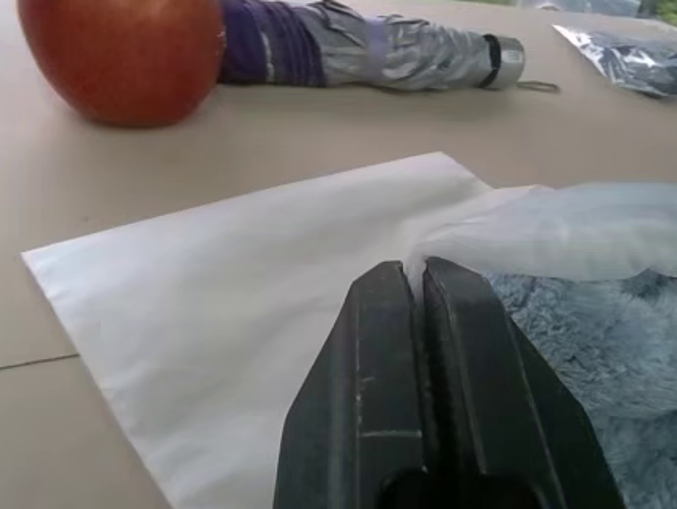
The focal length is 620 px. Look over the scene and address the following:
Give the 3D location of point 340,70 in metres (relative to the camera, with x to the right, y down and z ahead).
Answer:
(0.001, -0.104, 0.349)

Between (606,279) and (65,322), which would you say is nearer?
(606,279)

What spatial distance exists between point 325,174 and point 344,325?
0.756ft

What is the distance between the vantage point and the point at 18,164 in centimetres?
25.8

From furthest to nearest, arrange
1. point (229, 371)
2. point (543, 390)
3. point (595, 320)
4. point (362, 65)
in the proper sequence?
point (362, 65), point (229, 371), point (595, 320), point (543, 390)

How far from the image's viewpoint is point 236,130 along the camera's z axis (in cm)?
32.0

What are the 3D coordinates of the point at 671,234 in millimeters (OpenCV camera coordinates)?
(50, -3, 92)

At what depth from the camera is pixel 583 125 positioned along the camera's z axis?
0.422m

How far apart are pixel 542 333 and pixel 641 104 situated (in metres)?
0.462

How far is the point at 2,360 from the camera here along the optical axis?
7.04 inches

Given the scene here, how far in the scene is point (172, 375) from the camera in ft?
0.607

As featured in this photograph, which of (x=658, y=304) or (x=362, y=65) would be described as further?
(x=362, y=65)

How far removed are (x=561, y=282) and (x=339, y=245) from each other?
16.2cm

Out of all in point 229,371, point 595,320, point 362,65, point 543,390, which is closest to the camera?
point 543,390

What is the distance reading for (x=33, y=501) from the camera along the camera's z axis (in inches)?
5.79

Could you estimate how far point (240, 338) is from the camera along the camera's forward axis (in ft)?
0.660

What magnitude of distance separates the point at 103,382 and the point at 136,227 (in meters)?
0.077

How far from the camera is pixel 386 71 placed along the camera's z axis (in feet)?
1.188

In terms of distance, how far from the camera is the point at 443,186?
0.310m

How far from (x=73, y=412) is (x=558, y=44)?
0.541m

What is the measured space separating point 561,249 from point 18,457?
13.9 cm

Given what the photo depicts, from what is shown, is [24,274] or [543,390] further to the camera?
[24,274]

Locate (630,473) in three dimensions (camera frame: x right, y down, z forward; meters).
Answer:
(0.047, 0.036, 0.100)
